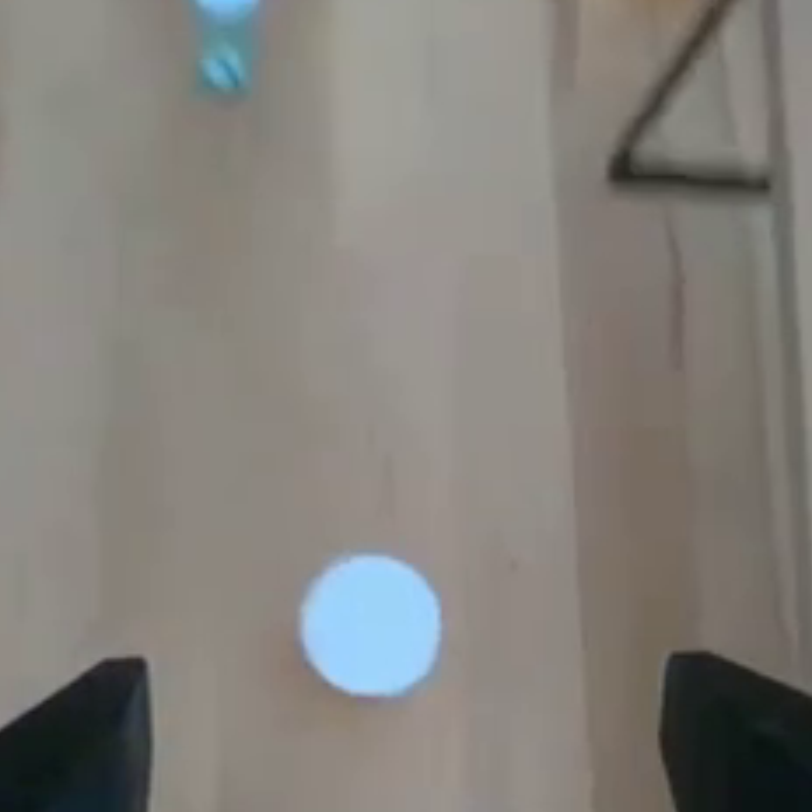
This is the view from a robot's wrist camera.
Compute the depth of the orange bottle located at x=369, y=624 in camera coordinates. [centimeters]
37.0
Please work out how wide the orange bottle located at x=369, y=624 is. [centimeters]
4.5
